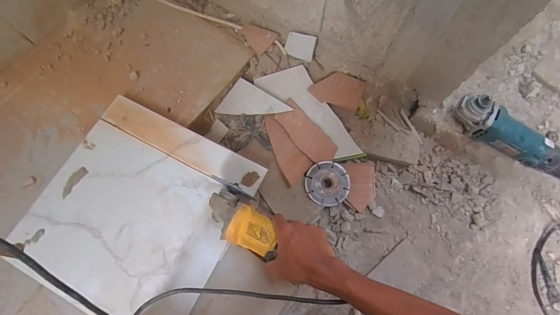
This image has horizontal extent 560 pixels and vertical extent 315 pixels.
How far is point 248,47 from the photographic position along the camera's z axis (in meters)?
0.756

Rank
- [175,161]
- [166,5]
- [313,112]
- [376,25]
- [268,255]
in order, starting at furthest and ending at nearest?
[166,5] > [313,112] > [175,161] > [376,25] > [268,255]

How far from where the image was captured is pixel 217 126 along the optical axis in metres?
0.707

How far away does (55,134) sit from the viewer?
66.6 cm

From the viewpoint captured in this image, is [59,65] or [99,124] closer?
[99,124]

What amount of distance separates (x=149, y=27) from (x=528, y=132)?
936 millimetres

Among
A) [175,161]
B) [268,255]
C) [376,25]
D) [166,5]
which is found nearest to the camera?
[268,255]

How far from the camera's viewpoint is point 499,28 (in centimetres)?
43.4

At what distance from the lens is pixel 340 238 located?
2.020 ft

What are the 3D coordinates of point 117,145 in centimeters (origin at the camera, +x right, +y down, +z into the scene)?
(-36.5, -2.7, 63.2)

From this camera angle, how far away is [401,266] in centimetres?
58.5

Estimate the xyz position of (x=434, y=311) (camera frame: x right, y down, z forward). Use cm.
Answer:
(18.7, 18.6, 34.1)

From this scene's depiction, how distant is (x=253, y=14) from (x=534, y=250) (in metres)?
0.869

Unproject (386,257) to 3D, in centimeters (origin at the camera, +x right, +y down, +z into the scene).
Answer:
(22.6, 21.1, 59.5)

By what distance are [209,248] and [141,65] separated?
50.4 centimetres

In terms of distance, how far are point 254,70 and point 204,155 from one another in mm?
284

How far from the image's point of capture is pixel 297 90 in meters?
0.698

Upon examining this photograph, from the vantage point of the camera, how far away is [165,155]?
2.049ft

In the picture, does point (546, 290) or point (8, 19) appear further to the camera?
point (8, 19)

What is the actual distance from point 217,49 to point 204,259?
0.531 m

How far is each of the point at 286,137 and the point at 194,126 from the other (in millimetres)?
225

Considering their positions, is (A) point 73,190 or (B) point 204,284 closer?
(B) point 204,284

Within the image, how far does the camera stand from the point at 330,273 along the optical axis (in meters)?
0.402
